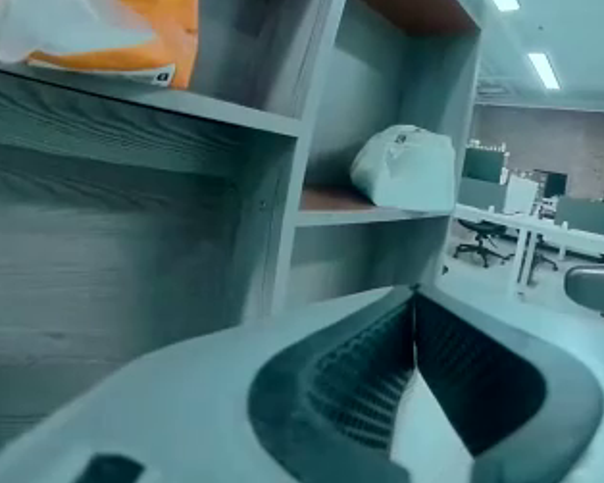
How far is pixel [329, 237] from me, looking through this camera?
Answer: 43.0 centimeters.
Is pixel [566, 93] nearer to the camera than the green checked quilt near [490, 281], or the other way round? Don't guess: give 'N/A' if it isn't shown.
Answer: N/A
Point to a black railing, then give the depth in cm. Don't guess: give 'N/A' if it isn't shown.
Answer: N/A
